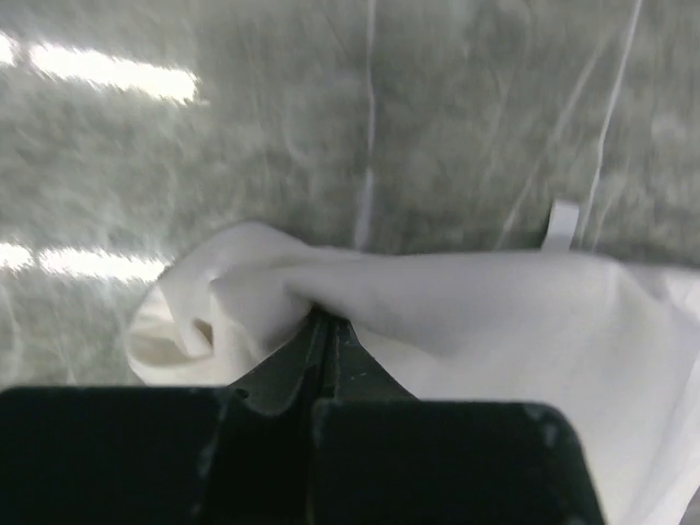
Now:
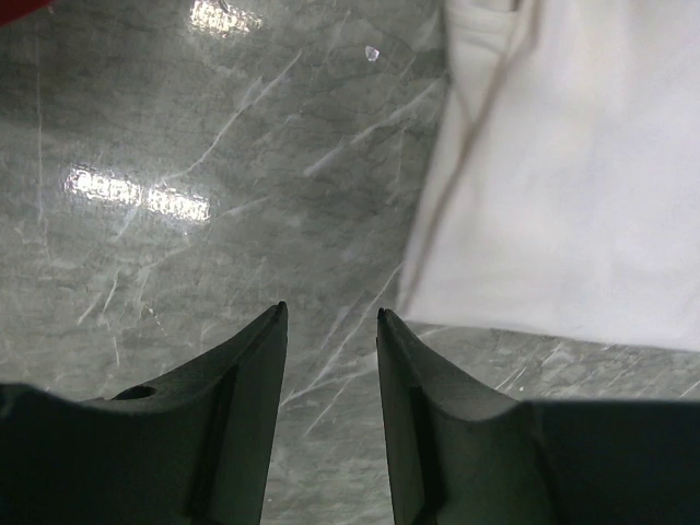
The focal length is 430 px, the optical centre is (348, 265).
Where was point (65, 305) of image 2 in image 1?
out of view
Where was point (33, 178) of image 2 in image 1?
out of view
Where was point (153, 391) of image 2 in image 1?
on the gripper
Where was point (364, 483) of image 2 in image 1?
out of view
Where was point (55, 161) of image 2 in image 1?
out of view
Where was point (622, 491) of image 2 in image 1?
on the gripper
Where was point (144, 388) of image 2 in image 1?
on the gripper
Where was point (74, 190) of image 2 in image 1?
out of view
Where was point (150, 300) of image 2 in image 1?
out of view
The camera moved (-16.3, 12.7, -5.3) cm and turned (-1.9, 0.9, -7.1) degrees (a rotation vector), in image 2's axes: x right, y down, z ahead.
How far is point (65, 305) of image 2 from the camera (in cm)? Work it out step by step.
Match in image 1: out of view, so can't triangulate
Depth: about 23.0 cm
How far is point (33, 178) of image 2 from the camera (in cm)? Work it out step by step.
Match in image 1: out of view, so can't triangulate
Depth: about 20.0 cm
